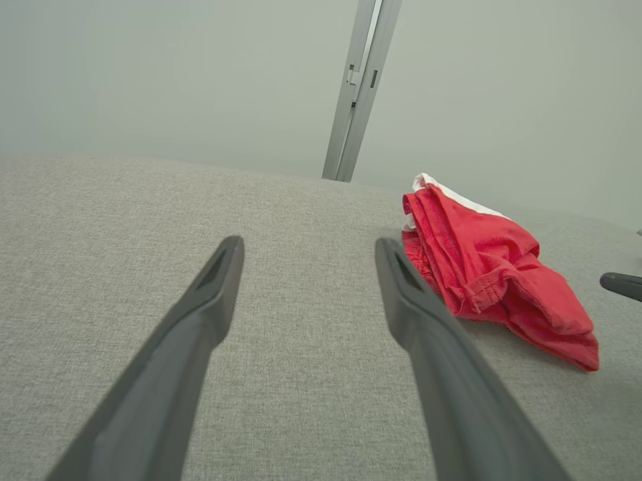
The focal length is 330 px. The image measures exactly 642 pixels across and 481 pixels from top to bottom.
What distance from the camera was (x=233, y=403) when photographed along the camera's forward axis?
190 millimetres

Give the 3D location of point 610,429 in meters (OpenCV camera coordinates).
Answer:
(0.203, 0.133, 0.232)

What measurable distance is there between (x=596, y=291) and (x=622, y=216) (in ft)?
2.788

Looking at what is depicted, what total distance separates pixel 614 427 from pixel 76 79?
0.939 m

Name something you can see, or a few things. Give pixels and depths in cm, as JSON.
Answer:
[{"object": "garment", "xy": [487, 281], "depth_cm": 24.8}]

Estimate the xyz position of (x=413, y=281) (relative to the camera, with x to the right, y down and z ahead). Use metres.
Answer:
(0.025, 0.011, 0.089)

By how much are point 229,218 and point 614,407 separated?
0.358 m

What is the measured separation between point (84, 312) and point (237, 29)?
607 mm

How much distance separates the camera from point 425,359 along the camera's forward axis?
0.074 m

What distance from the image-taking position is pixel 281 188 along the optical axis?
42.4 centimetres

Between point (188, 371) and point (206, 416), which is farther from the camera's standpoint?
point (206, 416)

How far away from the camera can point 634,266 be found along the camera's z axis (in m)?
0.449

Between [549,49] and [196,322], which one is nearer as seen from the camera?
[196,322]

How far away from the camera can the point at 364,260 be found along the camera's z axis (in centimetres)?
31.9

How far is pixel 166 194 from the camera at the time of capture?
1.157 ft

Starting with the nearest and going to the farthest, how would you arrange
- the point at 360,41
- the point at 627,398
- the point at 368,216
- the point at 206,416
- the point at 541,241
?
the point at 206,416 → the point at 627,398 → the point at 368,216 → the point at 541,241 → the point at 360,41

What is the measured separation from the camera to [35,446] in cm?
15.1

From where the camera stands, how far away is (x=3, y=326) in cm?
19.2
